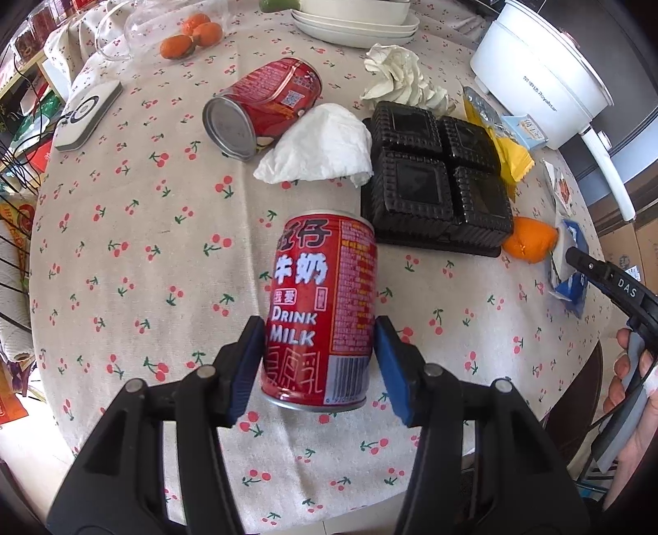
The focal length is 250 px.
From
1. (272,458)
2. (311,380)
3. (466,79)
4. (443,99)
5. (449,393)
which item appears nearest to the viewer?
(449,393)

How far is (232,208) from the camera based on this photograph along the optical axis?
155 millimetres

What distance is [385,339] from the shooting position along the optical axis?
0.094 m

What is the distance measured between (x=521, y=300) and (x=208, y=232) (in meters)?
0.238

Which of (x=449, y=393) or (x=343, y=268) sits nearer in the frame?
(x=449, y=393)

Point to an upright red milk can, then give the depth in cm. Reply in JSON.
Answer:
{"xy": [324, 296], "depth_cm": 9.5}

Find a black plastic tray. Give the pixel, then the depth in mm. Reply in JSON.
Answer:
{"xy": [435, 181], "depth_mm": 140}

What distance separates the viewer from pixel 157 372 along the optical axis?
0.391 ft

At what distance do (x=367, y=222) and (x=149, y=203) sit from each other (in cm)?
14.7

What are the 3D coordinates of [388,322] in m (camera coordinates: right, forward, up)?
(0.030, 0.104, -0.027)

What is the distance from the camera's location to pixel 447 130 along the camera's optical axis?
0.504 feet

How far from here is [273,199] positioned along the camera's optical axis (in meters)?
0.161

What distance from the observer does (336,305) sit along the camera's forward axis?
95 millimetres

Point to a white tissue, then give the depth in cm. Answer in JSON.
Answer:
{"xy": [321, 148], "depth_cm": 15.3}

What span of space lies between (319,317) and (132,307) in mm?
124

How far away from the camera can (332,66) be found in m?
0.214

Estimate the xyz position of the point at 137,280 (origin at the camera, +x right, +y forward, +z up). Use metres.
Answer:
(-0.116, 0.132, -0.014)

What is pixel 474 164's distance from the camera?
0.148m

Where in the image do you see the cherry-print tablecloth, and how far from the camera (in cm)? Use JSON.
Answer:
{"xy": [136, 255], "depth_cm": 13.6}

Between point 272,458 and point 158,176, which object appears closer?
point 272,458
